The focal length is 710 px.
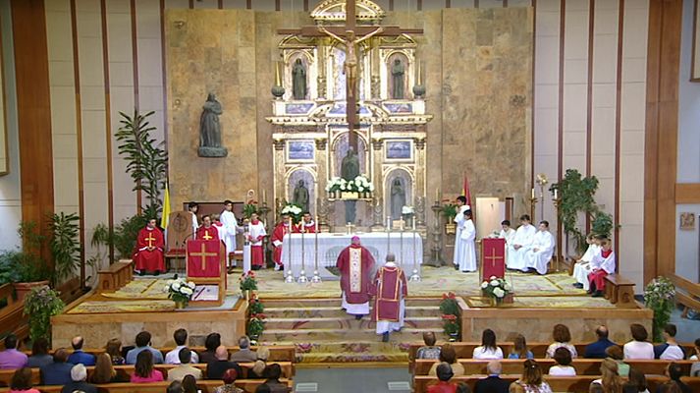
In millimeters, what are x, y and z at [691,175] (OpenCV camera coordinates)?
(7969, -492, 16516)

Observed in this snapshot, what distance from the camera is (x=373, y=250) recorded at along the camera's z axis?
1448 cm

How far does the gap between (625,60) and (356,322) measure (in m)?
9.48

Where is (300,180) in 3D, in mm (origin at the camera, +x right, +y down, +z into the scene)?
(-1145, -378, 16516)

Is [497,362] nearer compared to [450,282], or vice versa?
[497,362]

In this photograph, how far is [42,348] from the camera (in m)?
8.60

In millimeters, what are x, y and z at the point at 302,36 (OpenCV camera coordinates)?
(-1081, -3661, 16250)

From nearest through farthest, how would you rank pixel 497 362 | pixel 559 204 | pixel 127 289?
pixel 497 362 < pixel 127 289 < pixel 559 204

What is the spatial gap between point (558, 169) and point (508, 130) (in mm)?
1649

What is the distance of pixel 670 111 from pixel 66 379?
14.2m

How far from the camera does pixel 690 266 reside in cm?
1666

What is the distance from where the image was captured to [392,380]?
415 inches

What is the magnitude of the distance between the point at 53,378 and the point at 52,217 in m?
8.98

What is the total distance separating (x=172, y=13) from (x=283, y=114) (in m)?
3.37

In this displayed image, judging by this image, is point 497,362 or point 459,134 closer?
point 497,362

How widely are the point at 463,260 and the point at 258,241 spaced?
179 inches

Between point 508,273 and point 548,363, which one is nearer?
point 548,363

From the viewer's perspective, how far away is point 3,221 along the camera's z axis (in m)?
16.0

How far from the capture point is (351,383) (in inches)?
411

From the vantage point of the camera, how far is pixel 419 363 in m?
8.49

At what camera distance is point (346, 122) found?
16.4m

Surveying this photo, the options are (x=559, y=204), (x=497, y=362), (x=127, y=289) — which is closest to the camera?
(x=497, y=362)

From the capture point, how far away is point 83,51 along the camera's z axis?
16516 millimetres
